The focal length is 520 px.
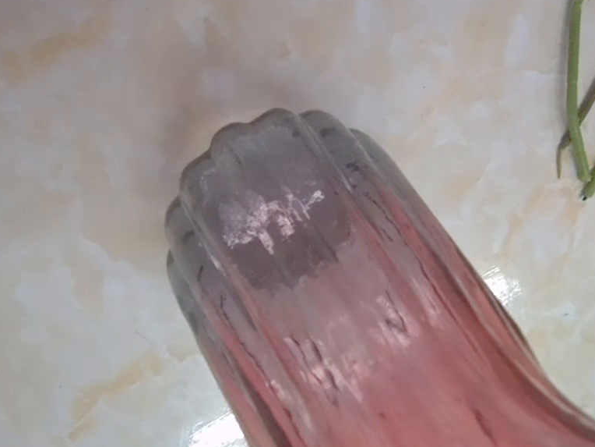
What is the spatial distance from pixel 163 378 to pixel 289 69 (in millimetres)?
157

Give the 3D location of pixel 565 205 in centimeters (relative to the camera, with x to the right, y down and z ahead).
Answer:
(15.5, -0.9, 28.9)

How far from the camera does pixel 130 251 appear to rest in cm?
26.1

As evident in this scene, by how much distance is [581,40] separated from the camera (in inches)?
10.95

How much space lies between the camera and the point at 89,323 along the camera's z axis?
10.33 inches

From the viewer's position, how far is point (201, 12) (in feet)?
0.827

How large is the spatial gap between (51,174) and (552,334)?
0.922 feet

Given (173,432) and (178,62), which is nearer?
(178,62)

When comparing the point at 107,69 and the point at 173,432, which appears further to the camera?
the point at 173,432

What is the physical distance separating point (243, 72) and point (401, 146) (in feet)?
0.279

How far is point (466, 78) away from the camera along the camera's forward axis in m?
0.272

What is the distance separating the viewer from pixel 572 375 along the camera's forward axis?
0.305 m

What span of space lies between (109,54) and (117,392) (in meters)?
0.150

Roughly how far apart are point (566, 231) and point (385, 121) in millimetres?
126

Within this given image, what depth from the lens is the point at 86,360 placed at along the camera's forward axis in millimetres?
264

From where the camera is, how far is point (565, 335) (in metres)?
0.300

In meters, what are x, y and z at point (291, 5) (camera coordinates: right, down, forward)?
(-0.001, -0.094, 0.257)

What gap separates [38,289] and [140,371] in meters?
0.059

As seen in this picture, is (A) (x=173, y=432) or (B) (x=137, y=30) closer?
(B) (x=137, y=30)

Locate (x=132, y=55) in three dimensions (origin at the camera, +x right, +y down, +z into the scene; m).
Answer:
(-0.072, -0.068, 0.251)

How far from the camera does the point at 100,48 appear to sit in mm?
249
